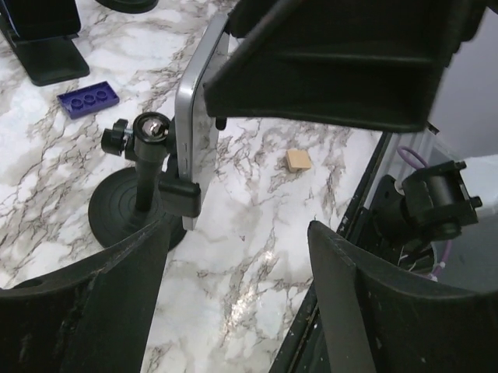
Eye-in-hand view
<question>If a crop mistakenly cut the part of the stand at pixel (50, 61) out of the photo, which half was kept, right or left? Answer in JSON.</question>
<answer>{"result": "right"}</answer>
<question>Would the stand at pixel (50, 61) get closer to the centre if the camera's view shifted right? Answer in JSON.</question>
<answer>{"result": "no"}</answer>
